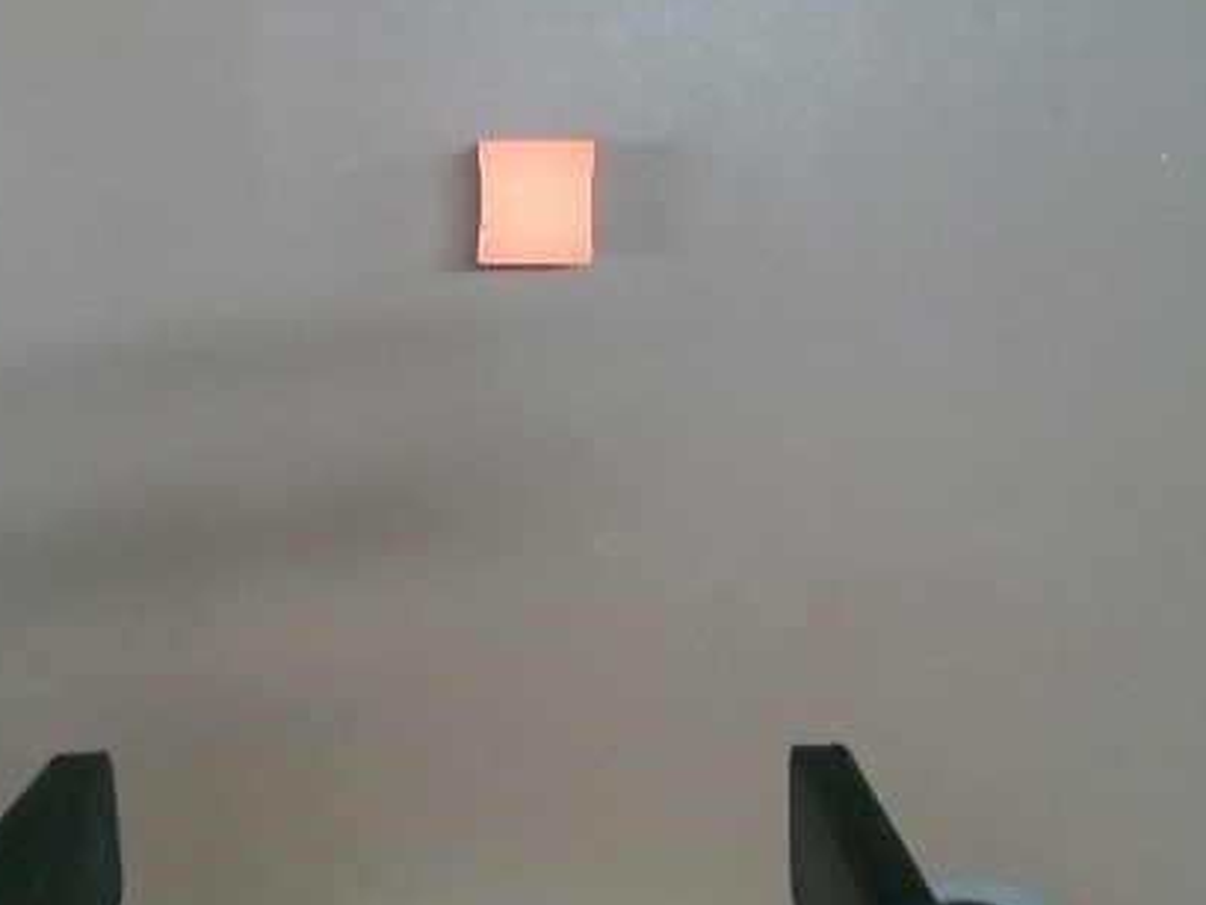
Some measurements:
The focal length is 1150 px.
The orange block is roughly 2.2 in across.
